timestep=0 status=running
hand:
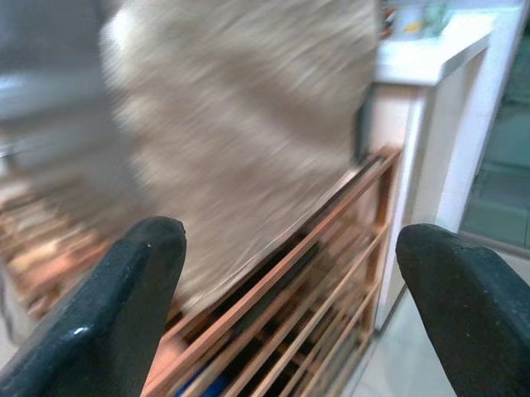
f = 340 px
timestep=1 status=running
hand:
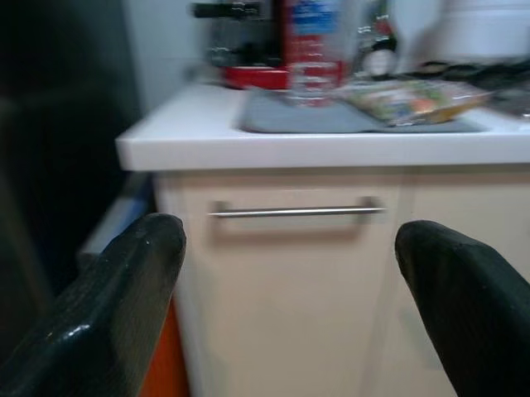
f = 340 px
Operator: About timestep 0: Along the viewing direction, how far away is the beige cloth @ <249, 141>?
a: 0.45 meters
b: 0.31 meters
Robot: b
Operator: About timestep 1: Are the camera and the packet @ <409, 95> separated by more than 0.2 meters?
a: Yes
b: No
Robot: a
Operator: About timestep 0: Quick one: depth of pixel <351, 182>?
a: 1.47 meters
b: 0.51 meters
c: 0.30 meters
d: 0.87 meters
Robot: b
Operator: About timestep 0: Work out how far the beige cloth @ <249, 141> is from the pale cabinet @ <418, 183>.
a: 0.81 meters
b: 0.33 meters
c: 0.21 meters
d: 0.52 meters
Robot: d
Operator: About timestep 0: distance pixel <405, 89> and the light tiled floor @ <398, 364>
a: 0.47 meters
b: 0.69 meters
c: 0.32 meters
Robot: b
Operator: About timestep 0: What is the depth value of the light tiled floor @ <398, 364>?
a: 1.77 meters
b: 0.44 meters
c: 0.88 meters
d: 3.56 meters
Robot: c
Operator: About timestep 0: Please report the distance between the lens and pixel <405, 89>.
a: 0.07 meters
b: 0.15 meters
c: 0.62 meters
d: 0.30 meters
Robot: c
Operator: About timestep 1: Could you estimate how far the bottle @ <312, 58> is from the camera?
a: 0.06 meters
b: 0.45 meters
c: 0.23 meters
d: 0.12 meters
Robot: b
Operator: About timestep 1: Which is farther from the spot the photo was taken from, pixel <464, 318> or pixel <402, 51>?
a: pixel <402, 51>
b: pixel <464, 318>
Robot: a
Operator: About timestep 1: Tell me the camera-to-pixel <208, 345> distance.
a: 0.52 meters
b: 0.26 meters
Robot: a
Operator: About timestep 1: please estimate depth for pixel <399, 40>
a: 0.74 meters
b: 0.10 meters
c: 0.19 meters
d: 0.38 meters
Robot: a
